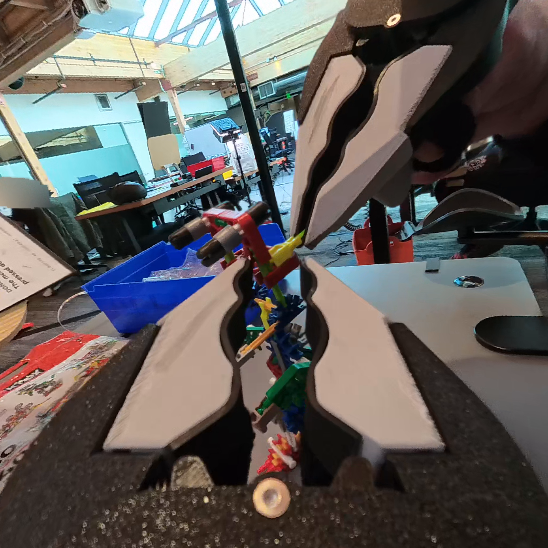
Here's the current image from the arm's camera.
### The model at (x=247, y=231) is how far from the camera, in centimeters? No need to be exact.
14

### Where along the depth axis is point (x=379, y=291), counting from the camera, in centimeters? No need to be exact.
47

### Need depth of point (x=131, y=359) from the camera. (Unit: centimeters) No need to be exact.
8

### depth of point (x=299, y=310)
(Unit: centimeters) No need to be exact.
17

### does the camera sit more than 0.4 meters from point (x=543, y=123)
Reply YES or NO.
NO

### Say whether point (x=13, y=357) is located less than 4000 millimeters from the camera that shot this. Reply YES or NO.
YES

